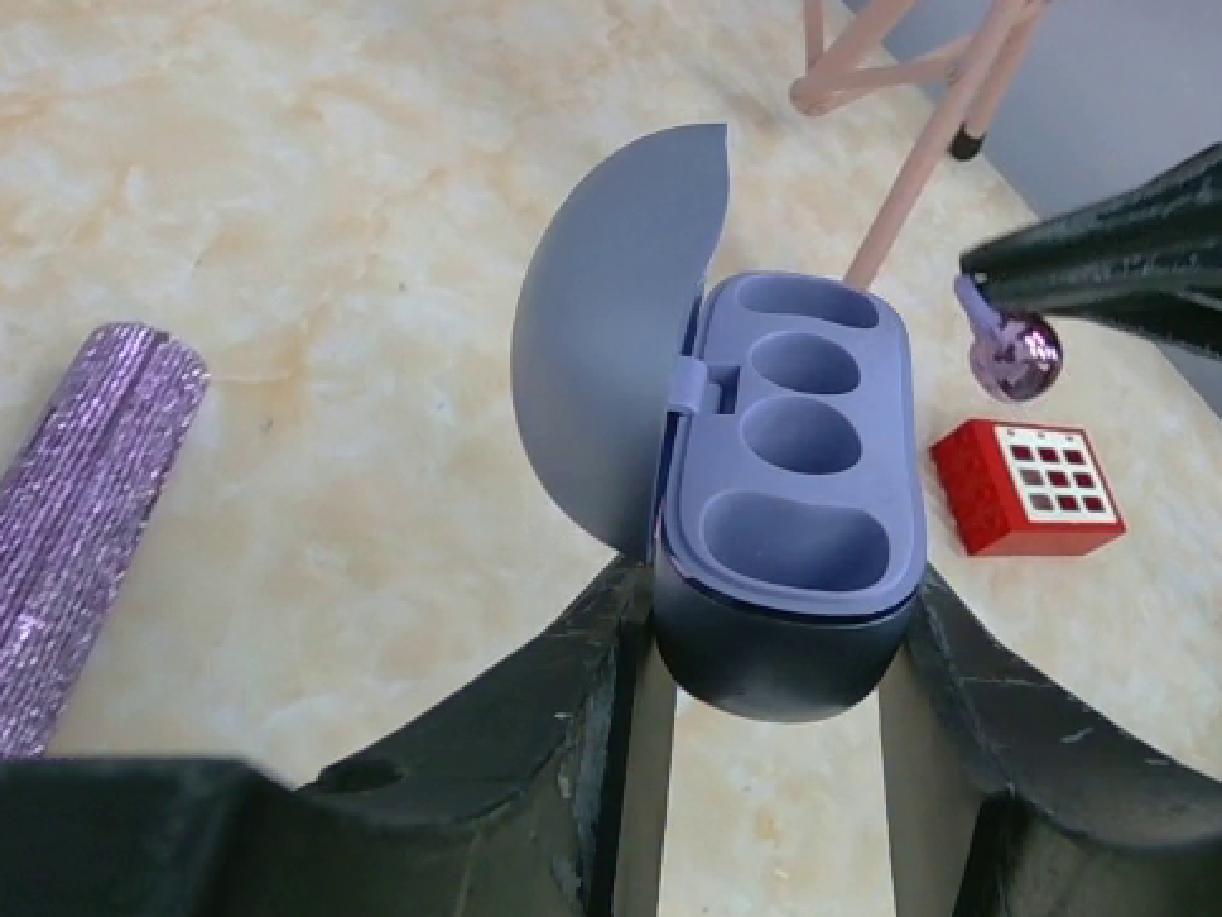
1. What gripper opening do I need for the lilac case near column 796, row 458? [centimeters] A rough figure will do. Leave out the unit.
6
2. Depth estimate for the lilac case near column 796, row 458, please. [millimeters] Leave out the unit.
123
